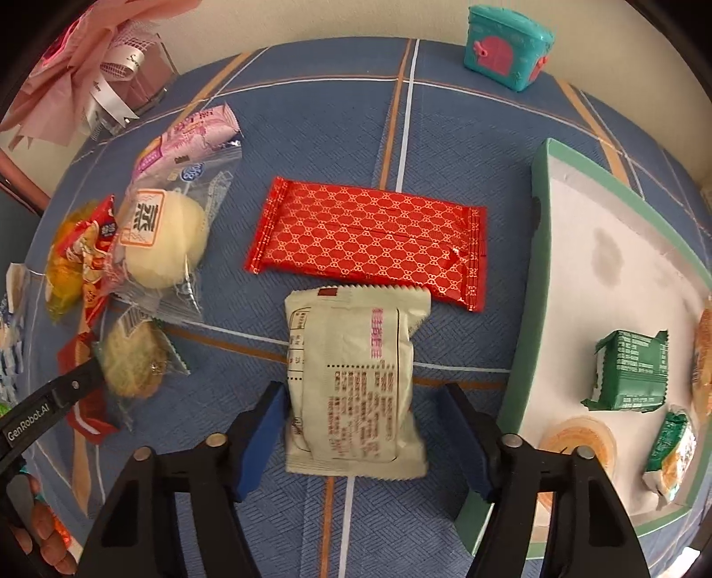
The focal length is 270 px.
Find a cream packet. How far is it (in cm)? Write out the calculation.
Position in the image: (349, 372)
Endpoints: (288, 381), (412, 383)
Apparent size = sqrt((412 - 288)^2 + (383 - 381)^2) = 124 px
True size ≈ 4.8 cm
Depth = focal length * true size / apparent size = 270 * 4.8 / 124 = 10.5 cm
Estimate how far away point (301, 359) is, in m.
0.105
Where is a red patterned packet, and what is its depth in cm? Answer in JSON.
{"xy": [337, 231], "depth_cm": 12.7}
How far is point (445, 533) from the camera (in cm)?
9.8
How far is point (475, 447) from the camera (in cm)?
7.3
